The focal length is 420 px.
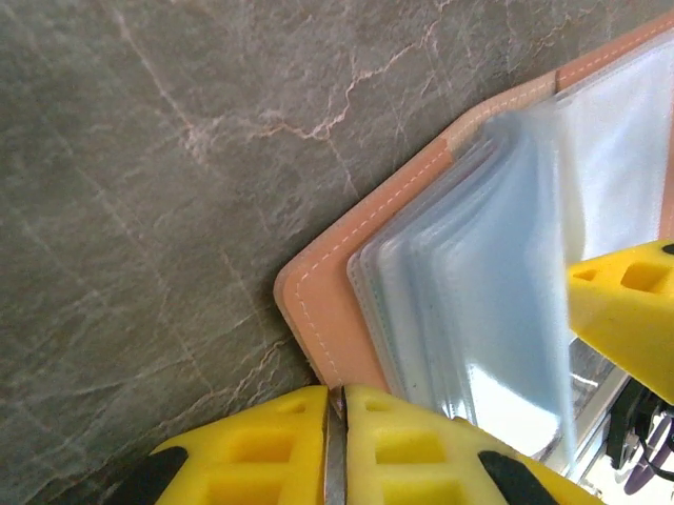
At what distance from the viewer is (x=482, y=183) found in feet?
0.336

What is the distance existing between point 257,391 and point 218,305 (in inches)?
0.89

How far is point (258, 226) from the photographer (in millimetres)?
78

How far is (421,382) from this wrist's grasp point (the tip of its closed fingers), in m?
0.025

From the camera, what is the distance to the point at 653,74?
6.60 inches

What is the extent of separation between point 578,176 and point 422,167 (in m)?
0.089

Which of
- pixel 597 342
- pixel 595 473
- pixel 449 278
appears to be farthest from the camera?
pixel 595 473

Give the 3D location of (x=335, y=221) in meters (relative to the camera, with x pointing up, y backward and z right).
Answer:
(0.007, -0.090, 0.001)

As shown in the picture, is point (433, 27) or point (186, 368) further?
point (433, 27)

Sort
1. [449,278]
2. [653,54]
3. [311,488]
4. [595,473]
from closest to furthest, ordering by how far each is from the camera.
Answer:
1. [311,488]
2. [449,278]
3. [653,54]
4. [595,473]

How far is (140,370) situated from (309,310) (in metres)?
0.032

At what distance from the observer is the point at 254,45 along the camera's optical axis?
0.070 m

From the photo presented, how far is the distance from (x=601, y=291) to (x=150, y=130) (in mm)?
127

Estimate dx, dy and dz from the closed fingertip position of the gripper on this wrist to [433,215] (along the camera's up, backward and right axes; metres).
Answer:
(0.044, -0.003, 0.022)

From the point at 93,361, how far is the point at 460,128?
9.6cm

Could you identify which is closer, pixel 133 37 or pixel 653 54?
pixel 133 37

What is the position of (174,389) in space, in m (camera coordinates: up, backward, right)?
(-0.025, -0.074, -0.028)

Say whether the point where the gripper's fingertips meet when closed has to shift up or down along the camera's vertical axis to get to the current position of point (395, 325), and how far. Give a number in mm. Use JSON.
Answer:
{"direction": "up", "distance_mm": 18}

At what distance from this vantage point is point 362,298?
0.092 m

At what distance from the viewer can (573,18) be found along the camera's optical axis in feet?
0.451

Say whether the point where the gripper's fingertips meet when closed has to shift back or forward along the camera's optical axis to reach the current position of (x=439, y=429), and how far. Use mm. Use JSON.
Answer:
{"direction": "back", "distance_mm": 24}

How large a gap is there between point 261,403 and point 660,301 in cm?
11.0

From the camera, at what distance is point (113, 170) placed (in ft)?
0.198

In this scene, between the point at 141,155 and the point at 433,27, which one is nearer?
the point at 141,155

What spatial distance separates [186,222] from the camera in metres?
0.069

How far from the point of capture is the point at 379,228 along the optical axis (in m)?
0.094

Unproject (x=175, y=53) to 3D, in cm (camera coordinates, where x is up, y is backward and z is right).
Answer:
(3.0, -6.2, -2.4)
